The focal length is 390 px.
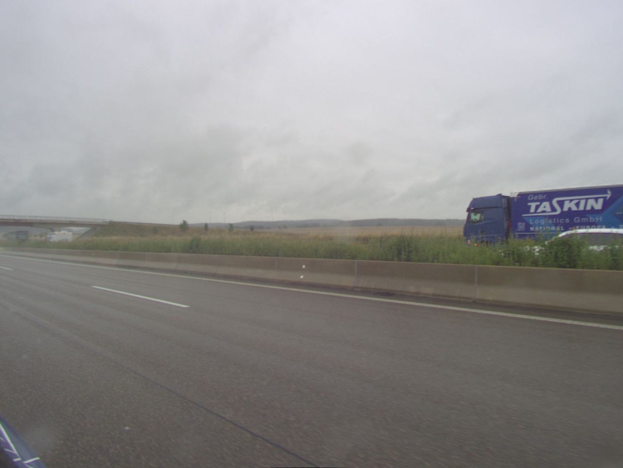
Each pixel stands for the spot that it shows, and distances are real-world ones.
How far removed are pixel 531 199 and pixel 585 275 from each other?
1618cm

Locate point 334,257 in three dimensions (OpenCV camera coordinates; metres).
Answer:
(0.74, 0.74, 12.54)

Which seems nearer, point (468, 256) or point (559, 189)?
point (468, 256)

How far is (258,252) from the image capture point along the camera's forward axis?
1537 cm

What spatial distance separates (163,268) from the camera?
757 inches

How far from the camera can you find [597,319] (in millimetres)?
7510

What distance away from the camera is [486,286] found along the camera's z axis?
9.07 metres

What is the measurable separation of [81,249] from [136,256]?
10.2m

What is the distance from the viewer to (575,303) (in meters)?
7.81

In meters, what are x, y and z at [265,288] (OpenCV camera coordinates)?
(-1.43, 1.64, 11.99)

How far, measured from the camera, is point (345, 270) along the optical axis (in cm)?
1187

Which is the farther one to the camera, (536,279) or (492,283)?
(492,283)

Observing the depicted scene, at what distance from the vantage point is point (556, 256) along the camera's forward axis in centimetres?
859

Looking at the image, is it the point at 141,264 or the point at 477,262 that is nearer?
the point at 477,262

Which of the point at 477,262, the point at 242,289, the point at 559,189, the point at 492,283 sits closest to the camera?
the point at 492,283

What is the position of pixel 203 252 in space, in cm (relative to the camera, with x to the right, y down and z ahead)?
(-505, 85, 1803)

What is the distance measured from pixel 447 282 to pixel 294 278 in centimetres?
524

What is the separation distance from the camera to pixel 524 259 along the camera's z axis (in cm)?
932

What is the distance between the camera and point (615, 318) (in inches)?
289

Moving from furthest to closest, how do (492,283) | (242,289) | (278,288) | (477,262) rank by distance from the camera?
1. (278,288)
2. (242,289)
3. (477,262)
4. (492,283)

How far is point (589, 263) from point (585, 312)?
114 cm

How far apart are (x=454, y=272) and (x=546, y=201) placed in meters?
15.5

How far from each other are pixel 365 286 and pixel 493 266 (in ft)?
11.3
